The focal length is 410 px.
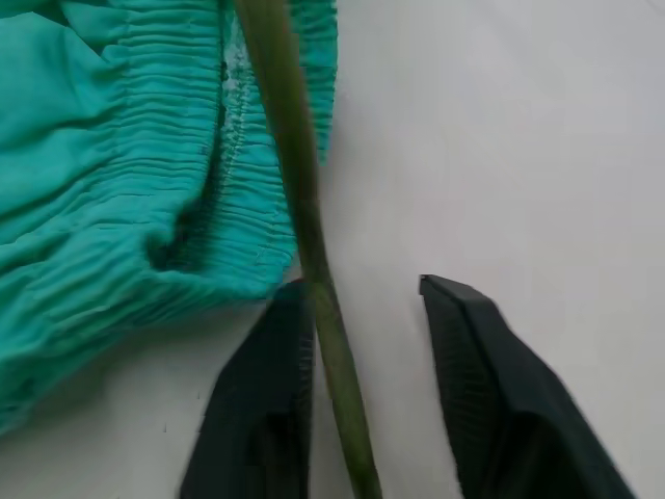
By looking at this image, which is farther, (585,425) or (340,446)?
(340,446)

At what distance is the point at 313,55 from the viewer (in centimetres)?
10.0

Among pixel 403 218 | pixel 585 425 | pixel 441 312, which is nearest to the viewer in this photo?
pixel 585 425

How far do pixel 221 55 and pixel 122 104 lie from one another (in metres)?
0.03

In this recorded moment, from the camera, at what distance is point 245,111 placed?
10.1cm

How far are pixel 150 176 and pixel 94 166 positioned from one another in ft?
0.05

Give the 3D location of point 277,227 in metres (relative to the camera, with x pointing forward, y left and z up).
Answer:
(0.097, 0.012, 0.005)

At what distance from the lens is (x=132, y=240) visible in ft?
0.24

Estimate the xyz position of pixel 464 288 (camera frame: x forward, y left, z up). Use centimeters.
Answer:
(8.7, -2.9, -0.8)

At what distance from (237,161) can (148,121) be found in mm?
23

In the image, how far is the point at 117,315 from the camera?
0.07 metres

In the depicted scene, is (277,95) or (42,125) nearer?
(277,95)

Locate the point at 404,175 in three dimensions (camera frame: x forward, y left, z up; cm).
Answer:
(11.9, -2.2, 2.2)

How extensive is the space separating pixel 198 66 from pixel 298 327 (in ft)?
0.24

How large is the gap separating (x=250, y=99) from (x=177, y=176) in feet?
0.09

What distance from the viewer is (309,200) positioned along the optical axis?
83 millimetres

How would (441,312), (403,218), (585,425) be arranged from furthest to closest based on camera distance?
(403,218) > (441,312) > (585,425)

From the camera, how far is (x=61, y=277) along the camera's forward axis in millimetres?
68

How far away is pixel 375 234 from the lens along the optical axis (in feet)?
0.37

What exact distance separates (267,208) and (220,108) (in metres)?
0.03

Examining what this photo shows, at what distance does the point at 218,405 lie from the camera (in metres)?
0.06

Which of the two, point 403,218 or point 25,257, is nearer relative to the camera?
point 25,257

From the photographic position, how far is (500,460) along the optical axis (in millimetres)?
65
